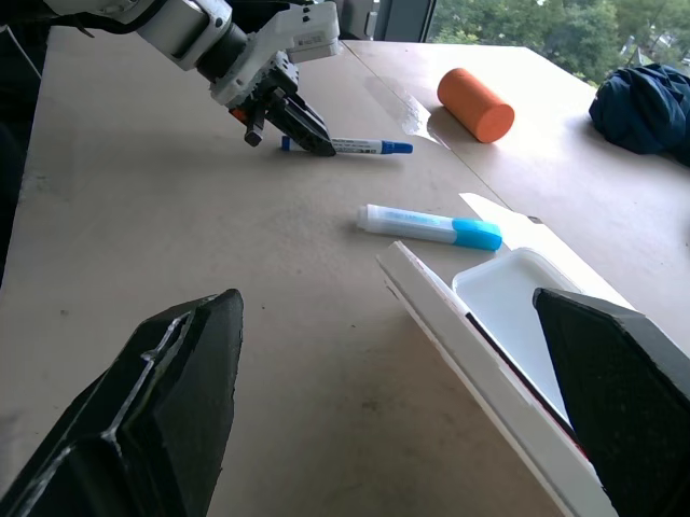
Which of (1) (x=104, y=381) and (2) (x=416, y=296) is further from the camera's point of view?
(2) (x=416, y=296)

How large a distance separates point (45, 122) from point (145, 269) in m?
0.217

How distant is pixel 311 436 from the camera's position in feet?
0.695

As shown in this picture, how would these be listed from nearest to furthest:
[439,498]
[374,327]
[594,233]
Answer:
[439,498]
[374,327]
[594,233]

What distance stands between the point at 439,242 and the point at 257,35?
222 millimetres

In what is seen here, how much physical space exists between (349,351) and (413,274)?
6.3 centimetres

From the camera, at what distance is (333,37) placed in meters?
0.329

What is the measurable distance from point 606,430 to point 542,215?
367 millimetres

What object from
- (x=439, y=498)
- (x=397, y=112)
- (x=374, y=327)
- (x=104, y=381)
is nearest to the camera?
(x=104, y=381)

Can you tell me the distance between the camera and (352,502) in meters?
0.193

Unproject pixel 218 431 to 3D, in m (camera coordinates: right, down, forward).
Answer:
(-0.022, 0.032, 0.078)

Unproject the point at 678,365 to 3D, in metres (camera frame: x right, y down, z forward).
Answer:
(0.052, 0.016, 0.064)

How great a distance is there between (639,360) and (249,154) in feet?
1.203

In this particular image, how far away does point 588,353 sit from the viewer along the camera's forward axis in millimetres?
80

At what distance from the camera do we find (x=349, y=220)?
1.132 ft

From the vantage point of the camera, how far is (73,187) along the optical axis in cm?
32.1

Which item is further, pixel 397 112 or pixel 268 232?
pixel 397 112

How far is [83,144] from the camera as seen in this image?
0.361 meters

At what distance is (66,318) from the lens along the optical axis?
0.239 metres

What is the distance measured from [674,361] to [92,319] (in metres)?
0.262

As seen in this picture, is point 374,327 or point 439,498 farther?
point 374,327

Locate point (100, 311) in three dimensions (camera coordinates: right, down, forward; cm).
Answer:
(-13.9, 3.1, 24.6)

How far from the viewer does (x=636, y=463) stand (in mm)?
67
